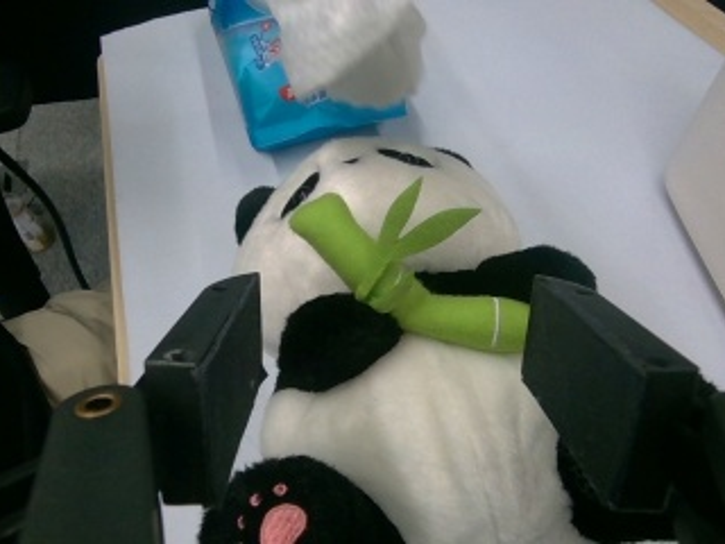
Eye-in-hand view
> Along the viewing direction, how far away is point (320, 418)?
[a] 0.166 meters [b] 0.341 meters
[a]
> How far is point (116, 180) from where the picture was taken?
[a] 0.693 meters [b] 0.367 meters
[b]
> What's the camera's distance to point (279, 440)?
[a] 0.174 meters [b] 0.091 meters
[a]
